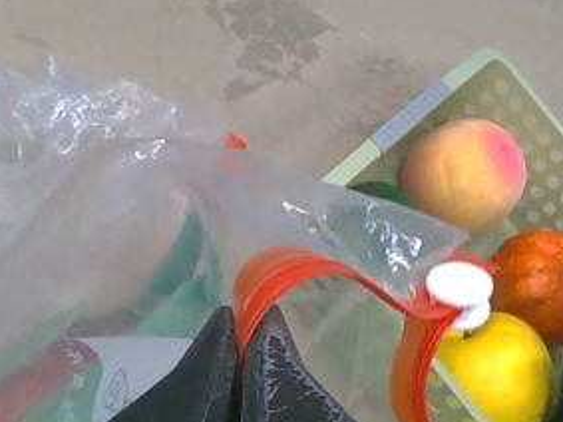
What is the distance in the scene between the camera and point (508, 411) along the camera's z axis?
1.364 feet

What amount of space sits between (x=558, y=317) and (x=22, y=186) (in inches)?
13.14

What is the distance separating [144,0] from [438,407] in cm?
30.5

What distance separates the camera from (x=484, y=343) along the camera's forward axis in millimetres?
430

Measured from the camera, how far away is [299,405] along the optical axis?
9.5 cm

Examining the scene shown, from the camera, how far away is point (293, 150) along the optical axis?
0.51 meters

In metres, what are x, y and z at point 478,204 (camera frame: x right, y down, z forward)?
(0.122, -0.004, 0.477)

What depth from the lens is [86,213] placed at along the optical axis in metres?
0.37

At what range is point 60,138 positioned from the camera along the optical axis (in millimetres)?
406

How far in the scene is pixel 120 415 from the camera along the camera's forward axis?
93 mm

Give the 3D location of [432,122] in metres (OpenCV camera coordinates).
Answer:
(0.101, -0.059, 0.514)

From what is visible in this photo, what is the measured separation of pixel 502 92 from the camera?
514 millimetres

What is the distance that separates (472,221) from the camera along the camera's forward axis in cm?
48.5

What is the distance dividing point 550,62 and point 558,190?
19.3 centimetres

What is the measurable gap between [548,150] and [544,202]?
4.0cm

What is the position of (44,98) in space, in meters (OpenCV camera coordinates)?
(-0.126, -0.060, 0.410)
